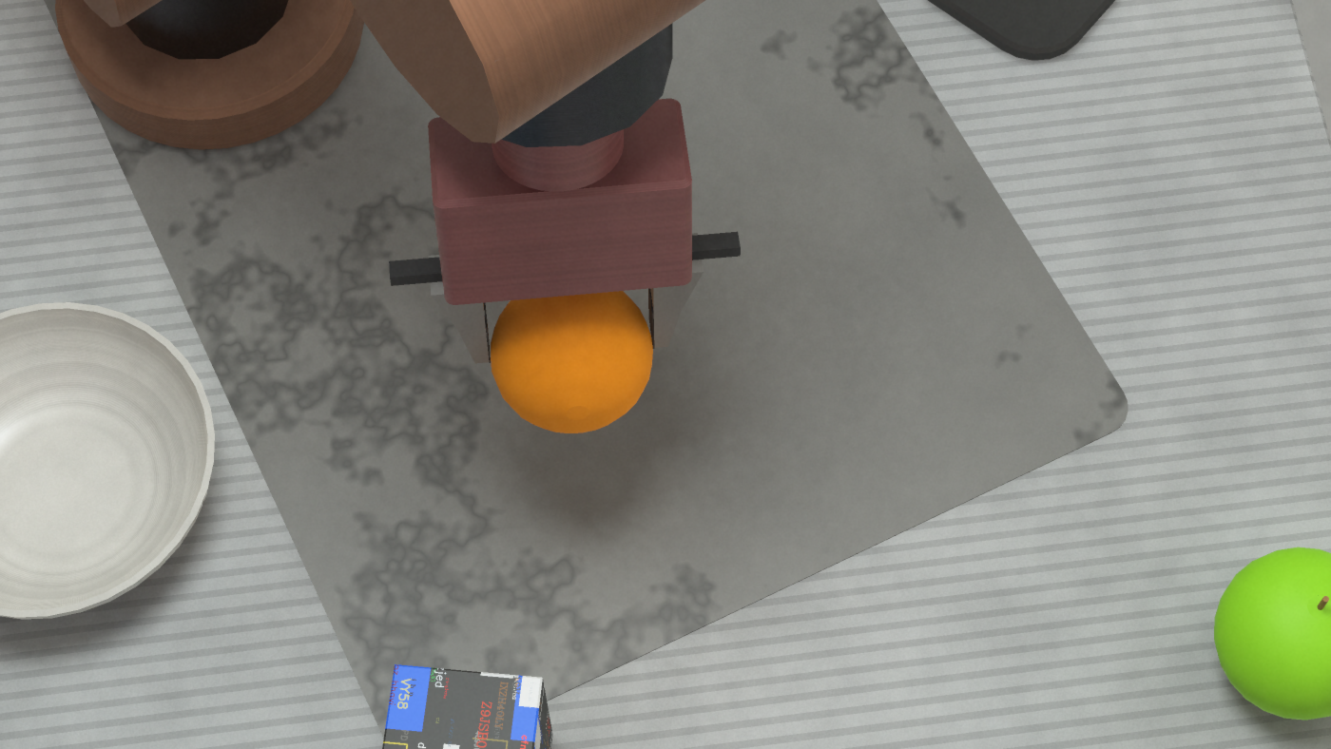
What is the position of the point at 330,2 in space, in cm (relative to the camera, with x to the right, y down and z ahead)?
(-15.7, -17.4, 115.0)

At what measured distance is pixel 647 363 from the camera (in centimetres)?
97.0

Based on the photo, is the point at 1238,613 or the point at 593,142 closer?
the point at 593,142

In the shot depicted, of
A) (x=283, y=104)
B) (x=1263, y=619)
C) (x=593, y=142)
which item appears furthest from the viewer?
(x=283, y=104)

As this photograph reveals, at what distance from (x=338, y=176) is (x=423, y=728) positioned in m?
0.308

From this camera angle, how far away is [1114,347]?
1.111 metres

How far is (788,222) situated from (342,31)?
22.6 centimetres

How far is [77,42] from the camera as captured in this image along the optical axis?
1142mm

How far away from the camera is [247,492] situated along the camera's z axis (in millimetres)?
1086

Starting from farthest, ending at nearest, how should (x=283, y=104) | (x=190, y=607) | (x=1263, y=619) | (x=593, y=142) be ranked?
(x=283, y=104) → (x=190, y=607) → (x=1263, y=619) → (x=593, y=142)

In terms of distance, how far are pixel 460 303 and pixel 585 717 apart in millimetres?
214

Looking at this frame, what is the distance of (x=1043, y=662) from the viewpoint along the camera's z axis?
104.9 cm

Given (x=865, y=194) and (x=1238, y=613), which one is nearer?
(x=1238, y=613)

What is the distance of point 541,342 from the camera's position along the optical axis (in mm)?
950

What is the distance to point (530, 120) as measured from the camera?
82.3cm

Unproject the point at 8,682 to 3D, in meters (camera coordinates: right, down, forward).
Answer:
(-0.281, 0.132, 1.050)

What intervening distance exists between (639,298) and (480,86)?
36.2 cm

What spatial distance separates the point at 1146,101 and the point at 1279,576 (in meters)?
0.269

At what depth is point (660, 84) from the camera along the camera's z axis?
84.2cm

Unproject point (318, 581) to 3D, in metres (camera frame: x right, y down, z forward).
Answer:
(-0.151, 0.090, 1.067)

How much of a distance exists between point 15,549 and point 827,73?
0.434 metres

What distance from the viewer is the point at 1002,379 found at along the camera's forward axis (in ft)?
3.622

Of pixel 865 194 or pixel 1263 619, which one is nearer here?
pixel 1263 619
